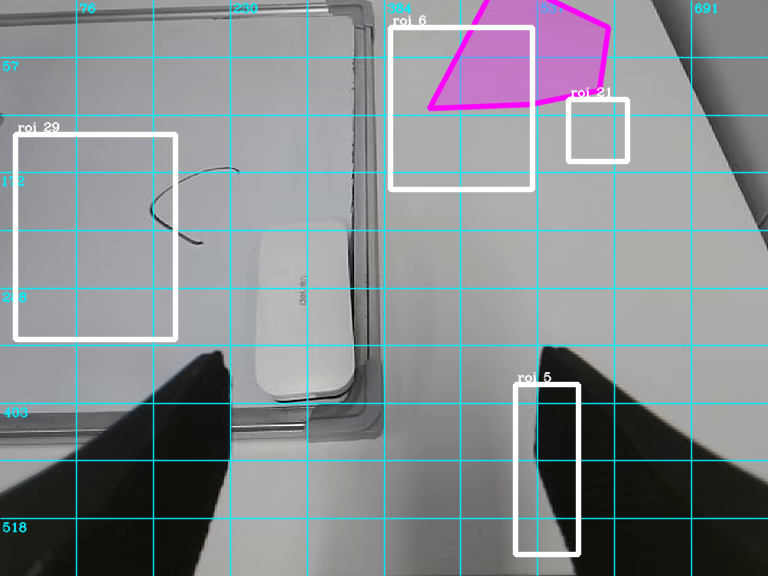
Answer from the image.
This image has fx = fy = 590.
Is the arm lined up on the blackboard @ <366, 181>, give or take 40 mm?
No.
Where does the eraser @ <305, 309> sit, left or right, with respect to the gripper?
left
